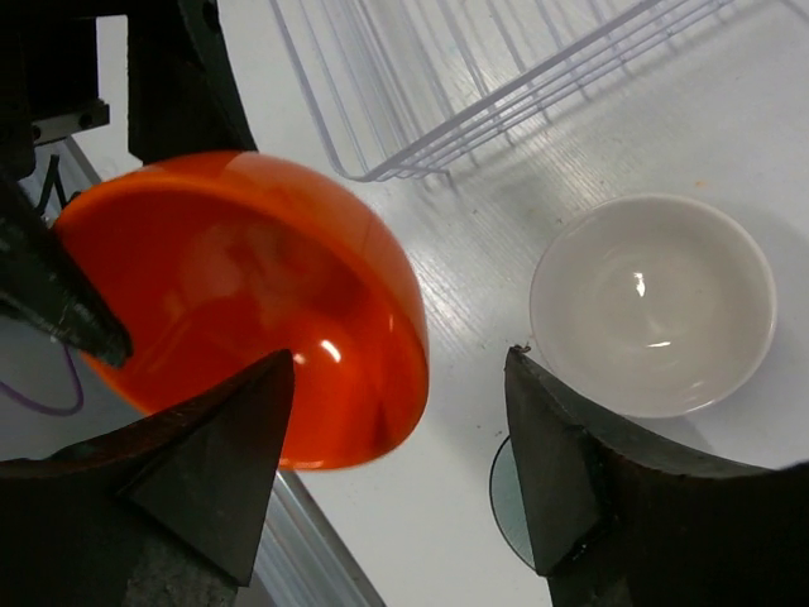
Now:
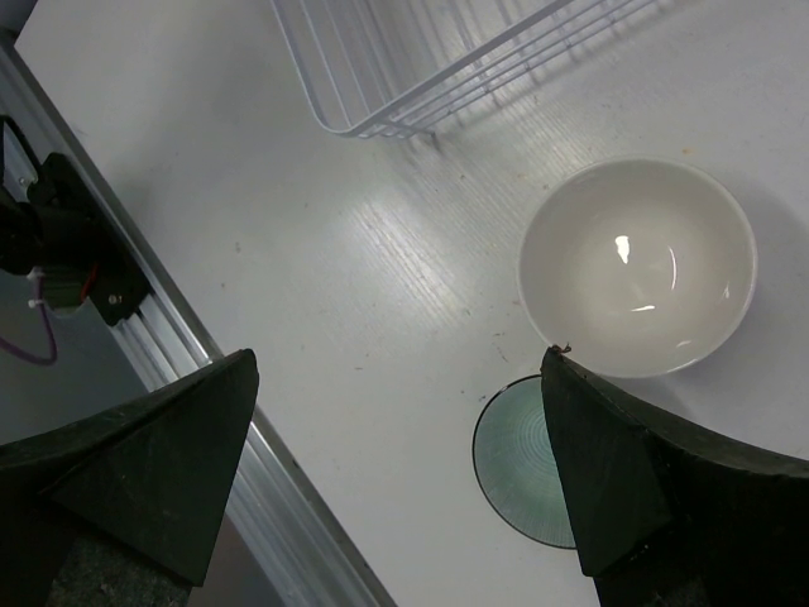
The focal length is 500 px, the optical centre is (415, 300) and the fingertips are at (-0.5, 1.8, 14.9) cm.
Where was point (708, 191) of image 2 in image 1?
[723, 229]
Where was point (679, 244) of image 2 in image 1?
[694, 280]
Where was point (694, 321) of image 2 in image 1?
[713, 359]
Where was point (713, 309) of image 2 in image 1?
[732, 346]
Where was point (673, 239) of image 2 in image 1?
[688, 275]
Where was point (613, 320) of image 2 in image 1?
[630, 356]
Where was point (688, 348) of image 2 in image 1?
[707, 387]
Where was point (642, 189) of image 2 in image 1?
[656, 226]
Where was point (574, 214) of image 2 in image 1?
[588, 251]
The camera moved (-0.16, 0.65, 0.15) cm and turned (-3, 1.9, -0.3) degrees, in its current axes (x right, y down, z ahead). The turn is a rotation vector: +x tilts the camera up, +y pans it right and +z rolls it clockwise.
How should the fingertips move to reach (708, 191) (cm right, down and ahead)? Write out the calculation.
Same point in image 1: (723, 229)
Lens distortion: small
Corrected for the turn = (723, 229) rotated by (3, -1.9, 0.3) degrees = (704, 205)
Shift in y = 205 - 191 = 14 px
Pixels from centre = 205 - 300 = -95 px
Depth = (focal length · move down - pixels from centre · move ahead) / shift = (500 · 0.65 - (-95) · 0.15) / 14 = (325 - (-14.25)) / 14 = 339.25 / 14 = 24.2 cm
Right of the camera ≈ 14.4 cm
Down from the camera ≈ -5.4 cm
Offset = (right, down, depth) - fingertips = (14.4, -5.4, 24.2) - (-0.5, 1.8, 14.9) = (14.9, -7.2, 9.3) cm
Between the fingers? no
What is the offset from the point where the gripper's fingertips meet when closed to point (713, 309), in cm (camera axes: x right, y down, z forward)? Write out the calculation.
Same point in image 1: (732, 346)
Lens distortion: small
Corrected for the turn = (732, 346) rotated by (3, -1.9, 0.3) degrees = (708, 321)
Shift in y = 321 - 309 = 12 px
Pixels from centre = 321 - 300 = 21 px
Depth = (focal length · move down - pixels from centre · move ahead) / shift = (500 · 0.65 - 21 · 0.15) / 12 = (325 - 3.15) / 12 = 321.85 / 12 = 26.8 cm
Right of the camera ≈ 16.2 cm
Down from the camera ≈ 0.5 cm
Offset = (right, down, depth) - fingertips = (16.2, 0.5, 26.8) - (-0.5, 1.8, 14.9) = (16.7, -1.3, 11.9) cm
Between the fingers? no
